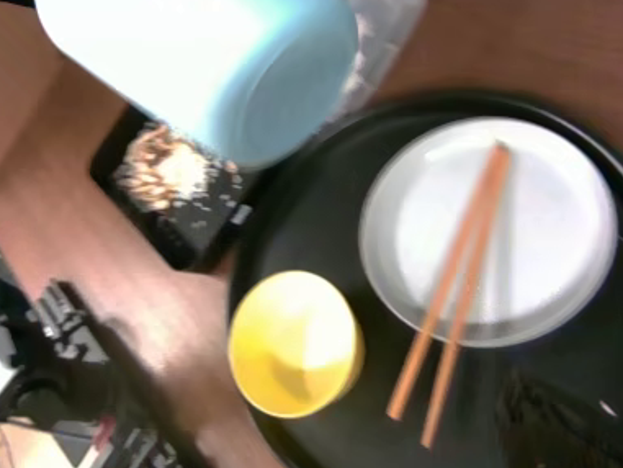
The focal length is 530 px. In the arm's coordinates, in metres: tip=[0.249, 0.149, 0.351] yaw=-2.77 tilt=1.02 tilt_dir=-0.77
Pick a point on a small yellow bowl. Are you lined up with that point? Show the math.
Small yellow bowl: pixel (296, 339)
Going straight down, the gripper lands at: (531, 444)
Gap right in the picture: about -0.180 m
Gap up in the picture: about 0.092 m
Picture right, in the arm's axes = (cos(yaw), sin(yaw)) = (cos(-2.77), sin(-2.77)) = (-0.932, -0.363)
Picture up, in the arm's axes = (-sin(yaw), cos(yaw)) = (0.363, -0.932)
Move = gap right * picture right + gap up * picture up = -0.180 * (-0.932, -0.363) + 0.092 * (0.363, -0.932) = (0.201, -0.020) m
New position = tip + move = (0.249, 0.149) + (0.201, -0.020) = (0.450, 0.129) m
Distance to move = sqrt(0.201^2 + (-0.020)^2) = 0.202 m
Lined up (within 0.02 m)? 0.202 >= 0.02, so no
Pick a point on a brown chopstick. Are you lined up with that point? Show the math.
Brown chopstick: pixel (499, 154)
Going straight down, the gripper lands at: (531, 444)
Gap right in the picture: about 0.022 m (measured parallel to the ground, though from here the point appears left of the landing spot)
Gap up in the picture: about 0.220 m
Picture right, in the arm's axes = (cos(yaw), sin(yaw)) = (cos(-2.77), sin(-2.77)) = (-0.932, -0.363)
Picture up, in the arm's axes = (-sin(yaw), cos(yaw)) = (0.363, -0.932)
Move = gap right * picture right + gap up * picture up = 0.022 * (-0.932, -0.363) + 0.220 * (0.363, -0.932) = (0.059, -0.213) m
New position = tip + move = (0.249, 0.149) + (0.059, -0.213) = (0.308, -0.064) m
Distance to move = sqrt(0.059^2 + (-0.213)^2) = 0.221 m
Lined up (within 0.02 m)? 0.221 >= 0.02, so no
